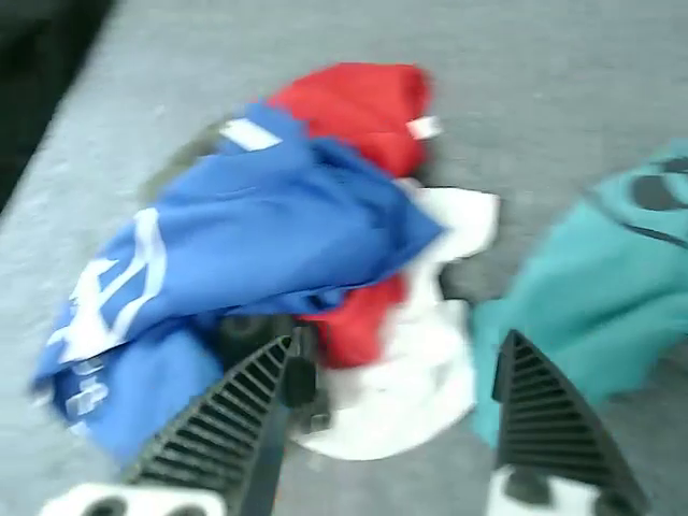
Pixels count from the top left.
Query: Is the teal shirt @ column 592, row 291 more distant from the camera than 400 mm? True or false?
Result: false
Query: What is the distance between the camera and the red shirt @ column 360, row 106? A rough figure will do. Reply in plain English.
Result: Maybe 354 mm.
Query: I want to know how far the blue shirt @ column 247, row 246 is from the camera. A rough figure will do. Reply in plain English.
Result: Maybe 250 mm.
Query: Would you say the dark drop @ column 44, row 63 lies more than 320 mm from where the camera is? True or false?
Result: true
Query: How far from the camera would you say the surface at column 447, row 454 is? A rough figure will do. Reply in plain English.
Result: The camera is 291 mm from the surface at column 447, row 454.
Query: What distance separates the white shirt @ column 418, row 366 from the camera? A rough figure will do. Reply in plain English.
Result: Around 263 mm.
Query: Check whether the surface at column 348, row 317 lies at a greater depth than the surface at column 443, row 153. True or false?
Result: false
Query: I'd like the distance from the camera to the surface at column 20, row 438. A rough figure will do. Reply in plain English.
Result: 357 mm or so.
